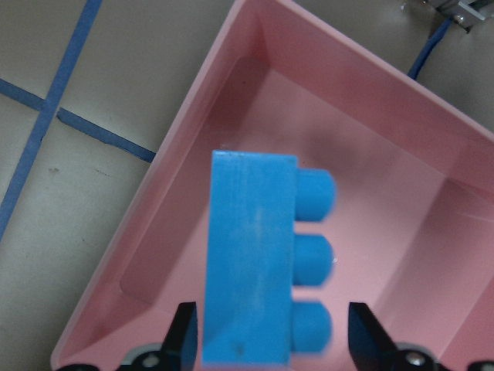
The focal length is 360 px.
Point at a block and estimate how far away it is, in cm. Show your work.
Position in the image: (255, 324)
Edges: (207, 258), (331, 263)
Size in pixels = sqrt((331 - 207)**2 + (263 - 258)**2) = 124 px
Physical size ~ 7.1 cm
Distance from the camera = focal length * physical size / size in pixels = 360 * 7.1 / 124 = 20.6 cm
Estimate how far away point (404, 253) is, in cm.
32.3
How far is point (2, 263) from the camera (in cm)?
29.3
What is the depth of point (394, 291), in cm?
32.8
